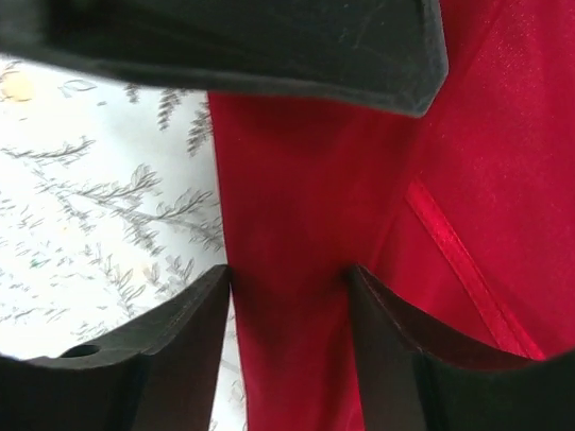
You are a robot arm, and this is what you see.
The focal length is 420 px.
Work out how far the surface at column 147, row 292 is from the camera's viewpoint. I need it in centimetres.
16.9 centimetres
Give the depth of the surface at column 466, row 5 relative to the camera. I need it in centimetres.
11.9 centimetres
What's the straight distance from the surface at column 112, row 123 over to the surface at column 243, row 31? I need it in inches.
3.6 inches
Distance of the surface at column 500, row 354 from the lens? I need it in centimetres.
7.1 centimetres
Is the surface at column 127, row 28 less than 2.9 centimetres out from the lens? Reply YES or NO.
NO
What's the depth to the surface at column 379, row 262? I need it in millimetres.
149 millimetres
